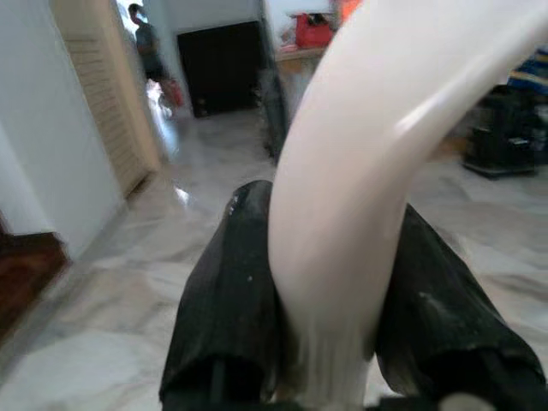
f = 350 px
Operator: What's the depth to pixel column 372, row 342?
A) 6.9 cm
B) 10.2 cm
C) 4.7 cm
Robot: A) 6.9 cm
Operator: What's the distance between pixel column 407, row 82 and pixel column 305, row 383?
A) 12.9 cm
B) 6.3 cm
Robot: B) 6.3 cm
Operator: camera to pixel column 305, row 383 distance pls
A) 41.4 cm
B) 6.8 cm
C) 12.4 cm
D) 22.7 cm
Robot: B) 6.8 cm
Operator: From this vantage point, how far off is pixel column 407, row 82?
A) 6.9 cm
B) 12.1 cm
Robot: A) 6.9 cm
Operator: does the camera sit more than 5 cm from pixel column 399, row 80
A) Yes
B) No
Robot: A) Yes
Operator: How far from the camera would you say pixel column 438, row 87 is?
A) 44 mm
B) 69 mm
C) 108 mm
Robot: B) 69 mm
